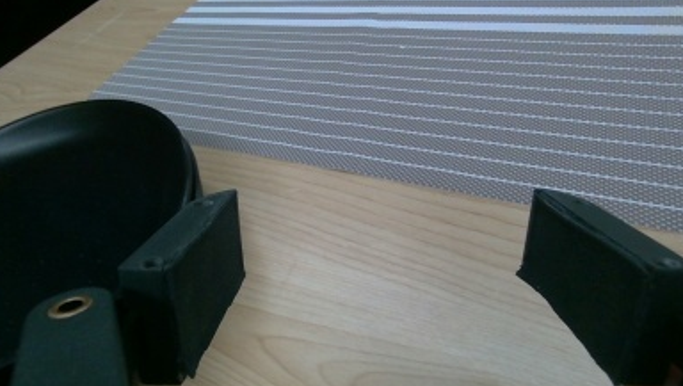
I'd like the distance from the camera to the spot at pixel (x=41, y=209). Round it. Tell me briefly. Estimated at 23 centimetres.
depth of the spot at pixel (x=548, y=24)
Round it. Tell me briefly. The depth is 27 centimetres.
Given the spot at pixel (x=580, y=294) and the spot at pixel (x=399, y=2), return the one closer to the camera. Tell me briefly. The closer one is the spot at pixel (x=580, y=294).
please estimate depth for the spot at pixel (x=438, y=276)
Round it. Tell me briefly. 17 centimetres or so.
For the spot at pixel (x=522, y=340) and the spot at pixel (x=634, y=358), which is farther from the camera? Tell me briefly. The spot at pixel (x=522, y=340) is farther.
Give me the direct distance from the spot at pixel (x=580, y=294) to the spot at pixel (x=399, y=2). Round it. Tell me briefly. approx 32 centimetres
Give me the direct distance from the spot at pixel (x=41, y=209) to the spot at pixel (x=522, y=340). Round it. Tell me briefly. Close to 27 centimetres.
